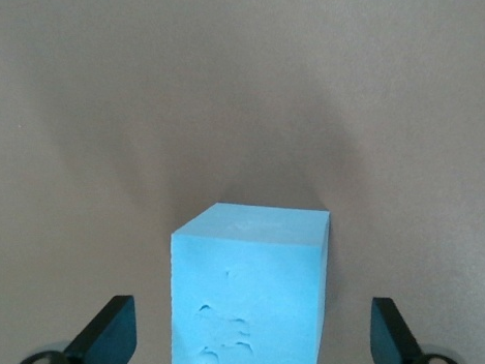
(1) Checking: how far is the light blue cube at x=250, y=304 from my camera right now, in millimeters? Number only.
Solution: 158
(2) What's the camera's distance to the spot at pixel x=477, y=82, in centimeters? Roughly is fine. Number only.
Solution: 18
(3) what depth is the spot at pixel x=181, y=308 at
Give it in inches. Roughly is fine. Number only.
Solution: 7
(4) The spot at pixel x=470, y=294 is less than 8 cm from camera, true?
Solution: No.
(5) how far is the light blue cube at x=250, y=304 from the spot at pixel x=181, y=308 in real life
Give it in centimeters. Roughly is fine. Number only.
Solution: 3
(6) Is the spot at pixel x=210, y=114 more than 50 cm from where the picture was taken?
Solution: No.
